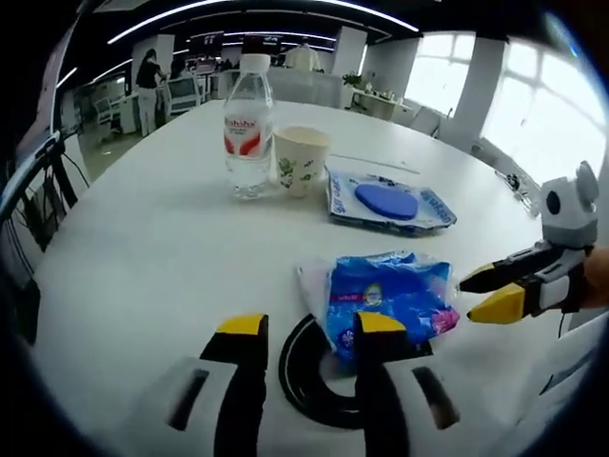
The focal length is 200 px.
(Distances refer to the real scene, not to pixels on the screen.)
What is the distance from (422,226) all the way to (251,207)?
0.760 ft

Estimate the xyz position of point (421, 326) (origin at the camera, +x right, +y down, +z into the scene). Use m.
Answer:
(0.086, 0.078, 0.126)

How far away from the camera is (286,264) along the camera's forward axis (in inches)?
7.54

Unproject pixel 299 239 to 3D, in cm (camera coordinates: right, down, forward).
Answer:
(-1.2, 1.4, 21.7)

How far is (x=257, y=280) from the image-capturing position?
0.173 metres

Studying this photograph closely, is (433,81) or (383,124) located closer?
(383,124)

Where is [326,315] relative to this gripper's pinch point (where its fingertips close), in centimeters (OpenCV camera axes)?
(1.4, 1.0, 0.3)

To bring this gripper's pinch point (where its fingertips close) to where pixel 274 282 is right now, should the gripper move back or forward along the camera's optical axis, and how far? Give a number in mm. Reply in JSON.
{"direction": "forward", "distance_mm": 51}

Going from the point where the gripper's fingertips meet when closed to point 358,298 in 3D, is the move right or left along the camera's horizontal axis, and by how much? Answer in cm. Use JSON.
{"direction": "right", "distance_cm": 3.7}

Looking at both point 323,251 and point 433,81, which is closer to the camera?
point 323,251

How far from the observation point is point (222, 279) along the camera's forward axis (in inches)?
6.53

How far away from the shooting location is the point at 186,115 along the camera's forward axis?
543 mm

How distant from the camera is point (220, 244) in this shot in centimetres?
19.4

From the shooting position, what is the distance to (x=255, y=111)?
174 millimetres

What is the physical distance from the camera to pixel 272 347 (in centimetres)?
13.1

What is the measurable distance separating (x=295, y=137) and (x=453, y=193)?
1.322 feet

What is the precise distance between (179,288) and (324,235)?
163mm

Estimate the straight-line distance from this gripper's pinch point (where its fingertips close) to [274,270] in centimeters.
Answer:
6.7

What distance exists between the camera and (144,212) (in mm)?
202

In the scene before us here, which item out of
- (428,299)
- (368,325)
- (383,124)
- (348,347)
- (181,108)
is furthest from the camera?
(181,108)

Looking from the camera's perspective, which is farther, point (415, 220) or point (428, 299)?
point (415, 220)

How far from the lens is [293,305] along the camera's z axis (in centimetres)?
16.2

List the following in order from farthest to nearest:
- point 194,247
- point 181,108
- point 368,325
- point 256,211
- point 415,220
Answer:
point 181,108
point 415,220
point 256,211
point 194,247
point 368,325

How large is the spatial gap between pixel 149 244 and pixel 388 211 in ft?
0.992

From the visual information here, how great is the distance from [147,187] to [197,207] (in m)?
0.125

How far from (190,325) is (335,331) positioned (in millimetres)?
115

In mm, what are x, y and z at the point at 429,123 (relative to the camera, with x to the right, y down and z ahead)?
(1080, -934, 1415)
